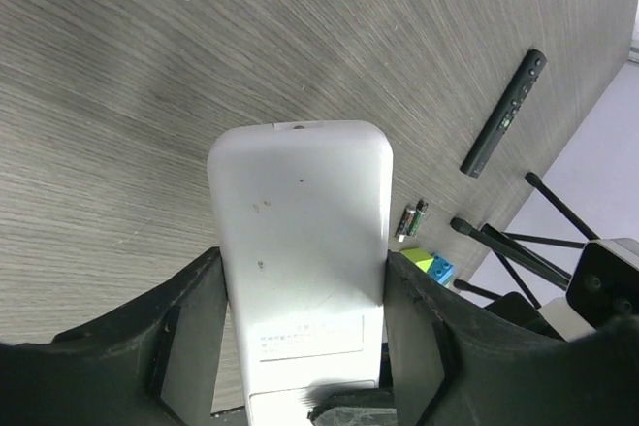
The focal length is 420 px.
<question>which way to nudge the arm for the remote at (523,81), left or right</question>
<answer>From what I can see, right.</answer>
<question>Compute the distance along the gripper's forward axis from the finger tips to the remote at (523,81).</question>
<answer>Something like 314 millimeters.</answer>
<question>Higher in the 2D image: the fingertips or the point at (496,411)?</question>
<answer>In the 2D image, the fingertips appear higher than the point at (496,411).</answer>
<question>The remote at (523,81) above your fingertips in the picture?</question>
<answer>Yes.</answer>
